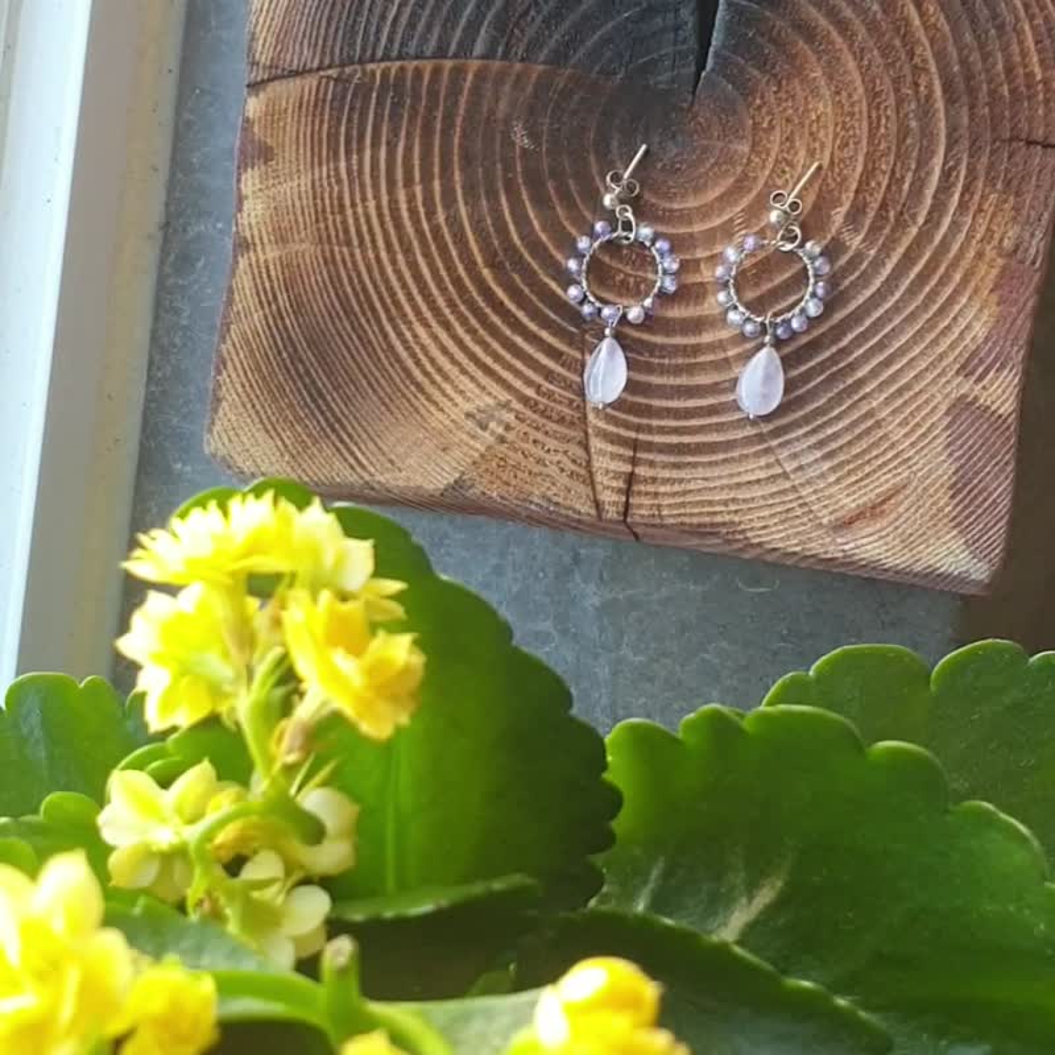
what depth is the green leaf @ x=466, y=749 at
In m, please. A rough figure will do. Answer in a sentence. The green leaf @ x=466, y=749 has a depth from the camera of 0.25 m.
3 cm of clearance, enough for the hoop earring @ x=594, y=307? yes
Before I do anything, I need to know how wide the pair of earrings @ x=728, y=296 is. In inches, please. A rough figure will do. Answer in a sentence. The pair of earrings @ x=728, y=296 measures 2 in across.
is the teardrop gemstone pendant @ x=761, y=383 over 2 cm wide no
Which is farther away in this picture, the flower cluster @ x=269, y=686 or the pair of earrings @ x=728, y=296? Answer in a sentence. Looking at the flower cluster @ x=269, y=686 and the pair of earrings @ x=728, y=296, the one further back is the pair of earrings.
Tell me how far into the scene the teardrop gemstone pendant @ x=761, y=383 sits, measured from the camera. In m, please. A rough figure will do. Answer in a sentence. The depth of the teardrop gemstone pendant @ x=761, y=383 is 0.37 m.
